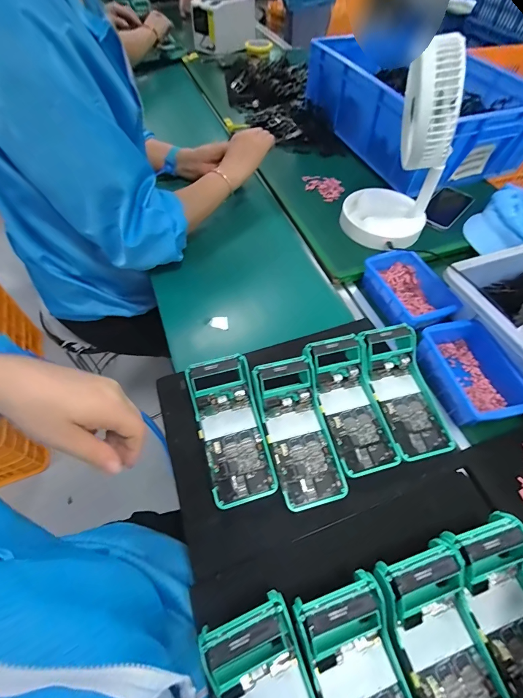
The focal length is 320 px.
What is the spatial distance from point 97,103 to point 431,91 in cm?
42.4

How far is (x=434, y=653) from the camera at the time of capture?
0.989 ft

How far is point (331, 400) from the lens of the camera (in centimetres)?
43.6

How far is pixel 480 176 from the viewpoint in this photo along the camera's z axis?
0.710m

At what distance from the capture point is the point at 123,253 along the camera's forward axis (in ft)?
1.676

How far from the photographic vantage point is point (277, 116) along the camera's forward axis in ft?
2.679

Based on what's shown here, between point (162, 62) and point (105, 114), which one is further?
point (162, 62)

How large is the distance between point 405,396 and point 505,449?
201 mm

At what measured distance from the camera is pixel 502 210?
1.947ft

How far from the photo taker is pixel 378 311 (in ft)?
1.804

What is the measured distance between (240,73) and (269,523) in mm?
1145

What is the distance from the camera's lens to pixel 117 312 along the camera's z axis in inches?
27.08

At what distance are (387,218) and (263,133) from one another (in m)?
0.283

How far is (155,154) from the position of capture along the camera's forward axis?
2.633ft

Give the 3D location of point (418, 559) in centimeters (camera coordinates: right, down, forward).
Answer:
(14.5, 19.4, 29.9)

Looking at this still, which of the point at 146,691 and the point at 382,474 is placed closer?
the point at 146,691

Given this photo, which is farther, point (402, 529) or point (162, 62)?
point (162, 62)

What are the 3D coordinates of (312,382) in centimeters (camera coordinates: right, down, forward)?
(6.5, 4.3, 41.5)

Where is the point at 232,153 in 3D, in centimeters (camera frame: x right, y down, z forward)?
(-5.6, -37.0, 61.4)

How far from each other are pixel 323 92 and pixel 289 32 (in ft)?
3.604

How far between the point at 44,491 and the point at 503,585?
1.150 metres

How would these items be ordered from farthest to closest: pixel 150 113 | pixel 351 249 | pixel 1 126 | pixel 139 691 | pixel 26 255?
1. pixel 150 113
2. pixel 351 249
3. pixel 26 255
4. pixel 1 126
5. pixel 139 691

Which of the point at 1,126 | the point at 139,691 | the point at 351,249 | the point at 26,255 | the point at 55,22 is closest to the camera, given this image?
the point at 139,691
